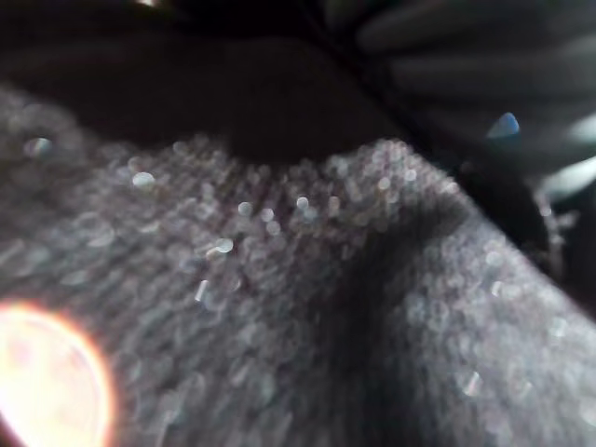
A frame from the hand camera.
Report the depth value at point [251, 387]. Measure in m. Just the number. 0.060
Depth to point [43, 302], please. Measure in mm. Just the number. 63
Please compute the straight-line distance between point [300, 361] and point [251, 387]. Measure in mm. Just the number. 11
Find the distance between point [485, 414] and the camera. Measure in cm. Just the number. 5.0
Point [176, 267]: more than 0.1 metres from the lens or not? No
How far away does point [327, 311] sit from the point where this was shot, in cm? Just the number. 7.2
